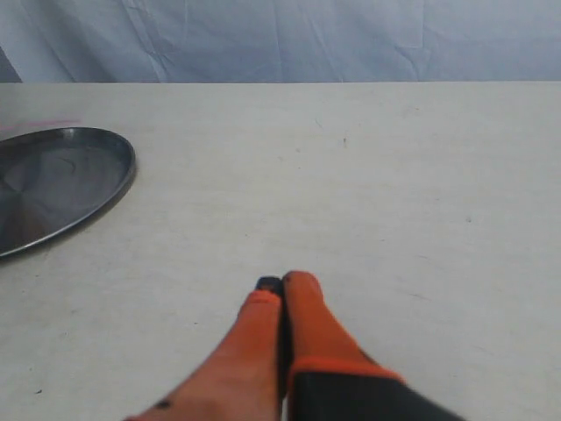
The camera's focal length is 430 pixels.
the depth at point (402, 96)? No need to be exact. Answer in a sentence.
Measured from the camera, point (402, 96) is 58 centimeters away.

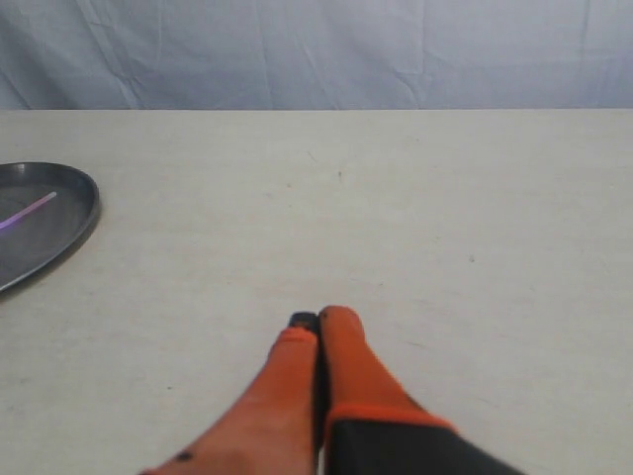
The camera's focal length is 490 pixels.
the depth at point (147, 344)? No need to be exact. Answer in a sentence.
Measured from the camera, point (147, 344) is 34 centimeters away.

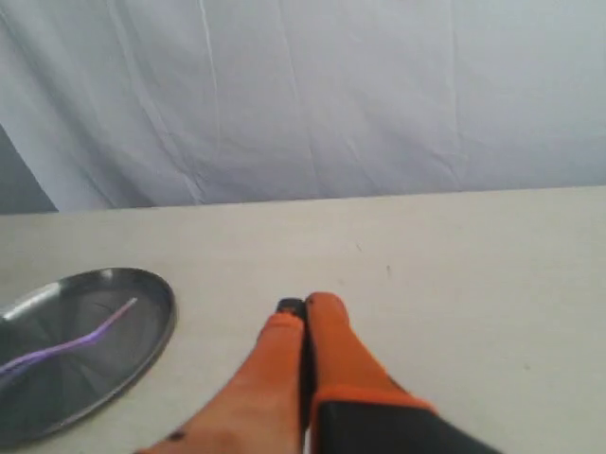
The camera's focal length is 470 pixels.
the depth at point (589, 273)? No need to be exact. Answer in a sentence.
Measured from the camera, point (589, 273) is 46 centimeters away.

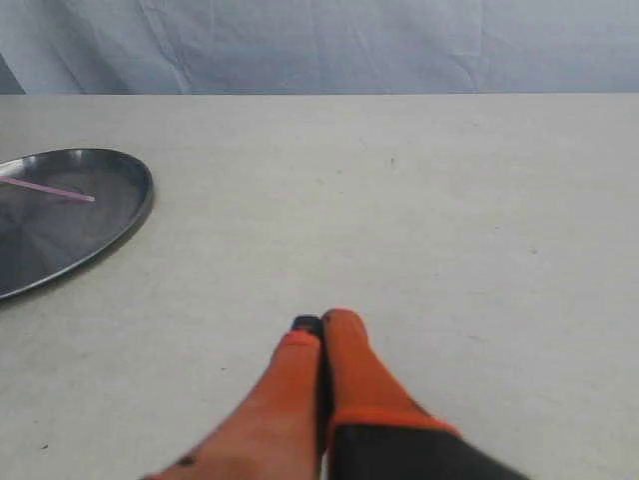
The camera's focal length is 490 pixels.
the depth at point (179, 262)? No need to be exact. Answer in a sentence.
Measured from the camera, point (179, 262) is 42 centimeters away.

